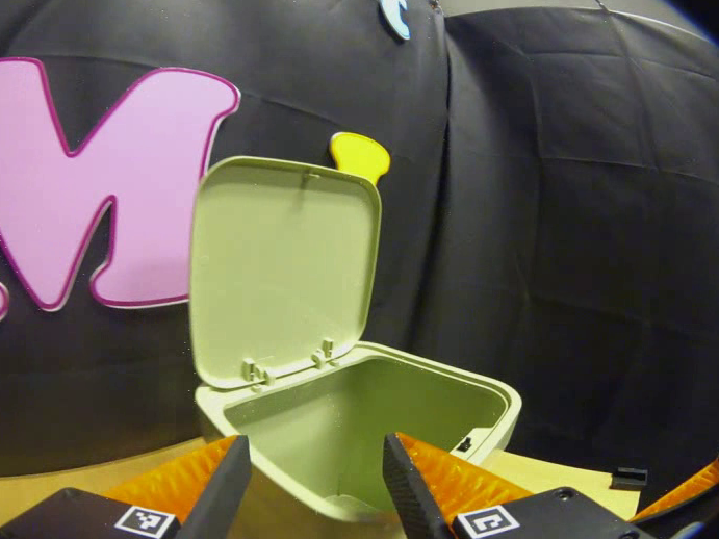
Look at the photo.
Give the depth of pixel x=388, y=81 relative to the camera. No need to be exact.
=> About 58 centimetres.
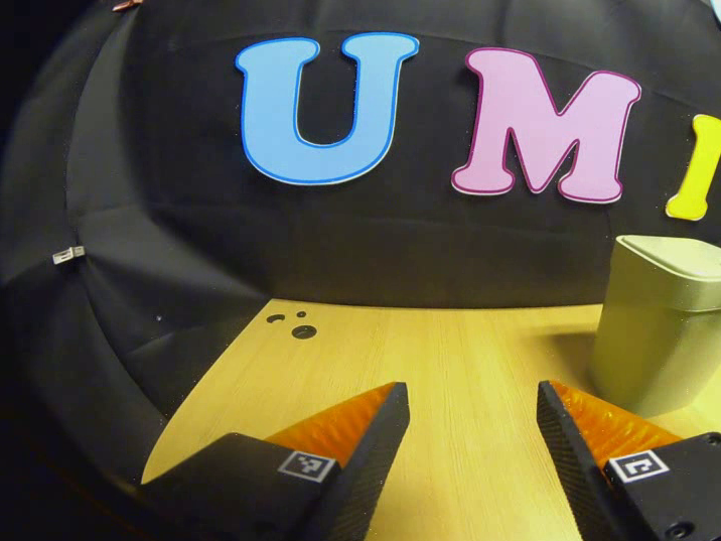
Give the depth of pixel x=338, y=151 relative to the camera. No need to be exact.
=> About 50 centimetres.
